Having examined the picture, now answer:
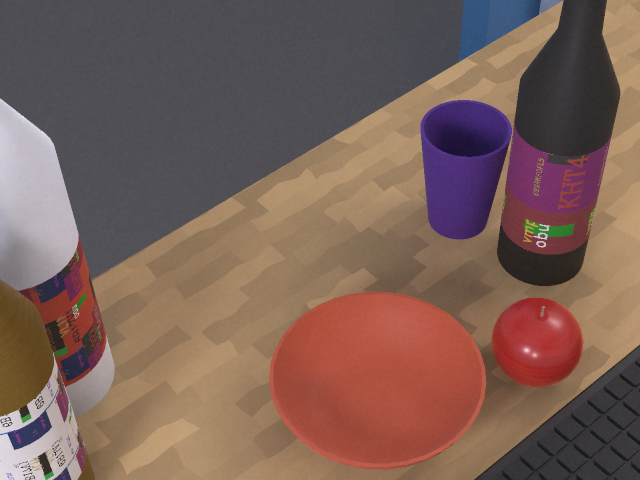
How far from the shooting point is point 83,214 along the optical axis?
222.3cm

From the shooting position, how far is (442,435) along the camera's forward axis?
800 millimetres

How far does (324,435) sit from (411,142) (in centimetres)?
35.8

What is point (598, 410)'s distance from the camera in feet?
2.674

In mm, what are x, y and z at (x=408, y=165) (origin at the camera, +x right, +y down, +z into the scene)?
(86, -72, 1034)

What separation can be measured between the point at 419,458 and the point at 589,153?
10.47 inches

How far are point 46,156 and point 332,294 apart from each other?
31.3 cm

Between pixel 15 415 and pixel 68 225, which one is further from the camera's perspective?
pixel 68 225

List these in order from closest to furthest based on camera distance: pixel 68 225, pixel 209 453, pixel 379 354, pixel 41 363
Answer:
pixel 41 363, pixel 68 225, pixel 209 453, pixel 379 354

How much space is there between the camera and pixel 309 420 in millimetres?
818

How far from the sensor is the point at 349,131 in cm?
107.1

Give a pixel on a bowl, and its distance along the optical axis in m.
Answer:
(377, 380), 0.853 m

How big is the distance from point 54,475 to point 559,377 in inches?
14.95

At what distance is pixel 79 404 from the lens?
0.834m

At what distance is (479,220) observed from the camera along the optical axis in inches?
37.35

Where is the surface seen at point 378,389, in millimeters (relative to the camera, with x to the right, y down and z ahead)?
(46, 119, 847)

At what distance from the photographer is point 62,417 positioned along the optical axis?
711 mm

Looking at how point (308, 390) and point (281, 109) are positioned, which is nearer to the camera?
point (308, 390)
